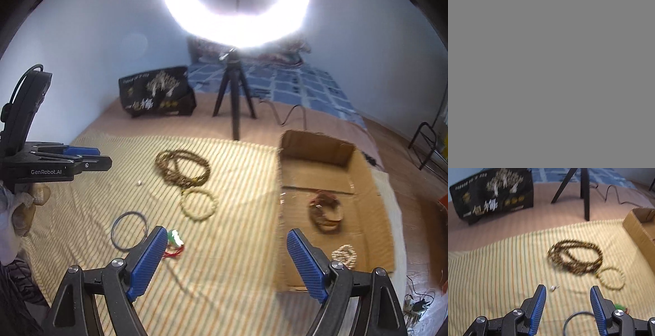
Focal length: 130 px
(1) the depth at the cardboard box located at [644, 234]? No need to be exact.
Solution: About 9 inches.
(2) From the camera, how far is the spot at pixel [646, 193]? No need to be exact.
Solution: 50 inches, roughly.
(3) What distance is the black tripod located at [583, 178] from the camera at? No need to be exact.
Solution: It's about 11 inches away.
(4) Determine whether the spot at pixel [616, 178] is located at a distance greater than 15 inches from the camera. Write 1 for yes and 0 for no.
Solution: 1
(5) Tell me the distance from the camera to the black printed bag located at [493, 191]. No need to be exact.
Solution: Depth: 11 inches.
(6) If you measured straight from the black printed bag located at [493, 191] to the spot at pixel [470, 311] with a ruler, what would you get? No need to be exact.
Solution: Best guess: 11 inches.
